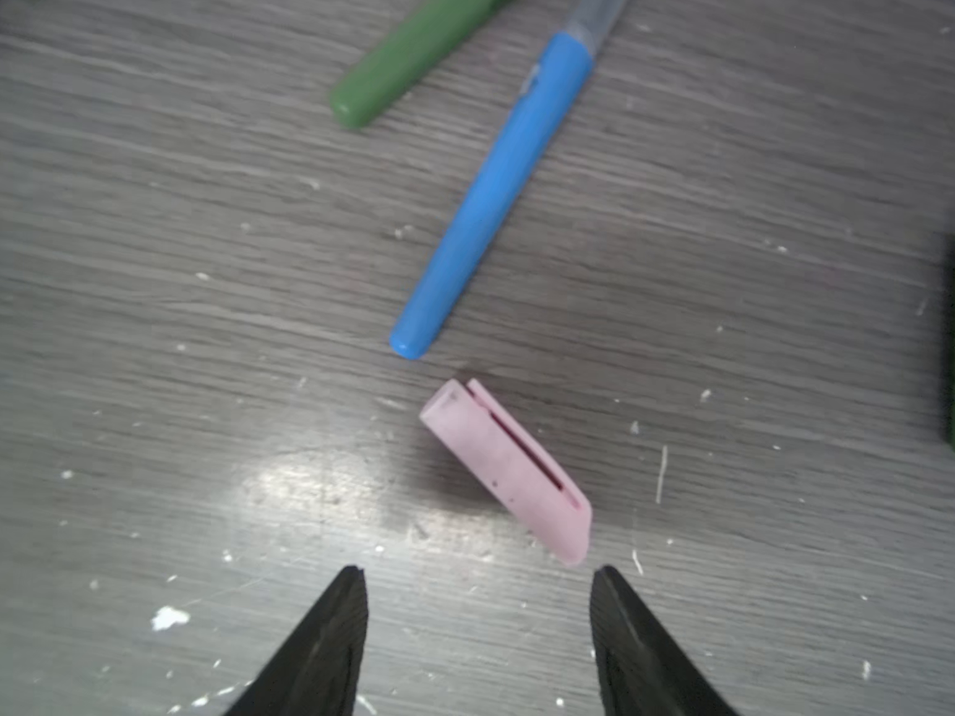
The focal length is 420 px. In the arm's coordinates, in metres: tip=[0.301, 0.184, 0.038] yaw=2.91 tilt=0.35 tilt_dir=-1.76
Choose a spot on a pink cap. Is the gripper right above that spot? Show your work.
Pink cap: at (508, 472)
Where the gripper would land: (490, 521)
Error right in the picture: about 0.005 m
Error up in the picture: about 0.014 m
Picture right, in the arm's axes = (cos(yaw), sin(yaw)) = (cos(2.91), sin(2.91)) = (-0.973, 0.230)
Picture up, in the arm's axes = (-sin(yaw), cos(yaw)) = (-0.230, -0.973)
Move = error right * picture right + error up * picture up = 0.005 * (-0.973, 0.230) + 0.014 * (-0.230, -0.973) = (-0.008, -0.012) m
Goal = tip + move = (0.301, 0.184) + (-0.008, -0.012) = (0.293, 0.172) m
Distance to move = sqrt((-0.008)^2 + (-0.012)^2) = 0.014 m
Lined up (within 0.02 m)? 0.014 < 0.02, so yes
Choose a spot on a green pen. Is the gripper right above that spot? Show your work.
Green pen: at (422, 46)
Where the gripper would land: (490, 521)
Error right in the picture: about -0.017 m
Error up in the picture: about 0.117 m
Picture right, in the arm's axes = (cos(yaw), sin(yaw)) = (cos(2.91), sin(2.91)) = (-0.973, 0.230)
Picture up, in the arm's axes = (-sin(yaw), cos(yaw)) = (-0.230, -0.973)
Move = error right * picture right + error up * picture up = -0.017 * (-0.973, 0.230) + 0.117 * (-0.230, -0.973) = (-0.010, -0.118) m
Goal = tip + move = (0.301, 0.184) + (-0.010, -0.118) = (0.291, 0.066) m
Distance to move = sqrt((-0.010)^2 + (-0.118)^2) = 0.118 m
Lined up (within 0.02 m)? 0.118 >= 0.02, so no
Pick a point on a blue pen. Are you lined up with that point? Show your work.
Blue pen: at (493, 187)
Where the gripper would land: (490, 521)
Error right in the picture: about -0.001 m
Error up in the picture: about 0.085 m
Picture right, in the arm's axes = (cos(yaw), sin(yaw)) = (cos(2.91), sin(2.91)) = (-0.973, 0.230)
Picture up, in the arm's axes = (-sin(yaw), cos(yaw)) = (-0.230, -0.973)
Move = error right * picture right + error up * picture up = -0.001 * (-0.973, 0.230) + 0.085 * (-0.230, -0.973) = (-0.019, -0.083) m
Goal = tip + move = (0.301, 0.184) + (-0.019, -0.083) = (0.282, 0.101) m
Distance to move = sqrt((-0.019)^2 + (-0.083)^2) = 0.085 m
Lined up (within 0.02 m)? 0.085 >= 0.02, so no
